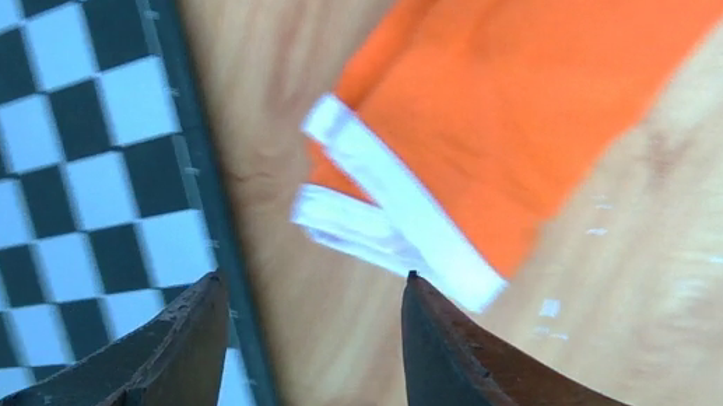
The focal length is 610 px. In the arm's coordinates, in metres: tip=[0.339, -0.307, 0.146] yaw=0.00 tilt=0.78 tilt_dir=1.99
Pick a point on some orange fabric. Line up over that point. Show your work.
Orange fabric: at (520, 56)
Going straight down, the gripper lands at: (415, 212)
Gap right in the picture ≈ 0.038 m
Gap up in the picture ≈ 0.062 m
Picture right, in the arm's axes = (cos(yaw), sin(yaw)) = (cos(0.00), sin(0.00)) = (1.000, 0.000)
Picture up, in the arm's axes = (-sin(yaw), cos(yaw)) = (0.000, 1.000)
Move = gap right × picture right + gap up × picture up = 0.038 × (1.000, 0.000) + 0.062 × (0.000, 1.000) = (0.038, 0.062) m
Target = tip + move = (0.339, -0.307) + (0.038, 0.062) = (0.377, -0.245) m
Length of the move = √(0.038² + 0.062²) = 0.073 m
Already lined up (within 0.02 m)? 0.073 ≥ 0.02, so no
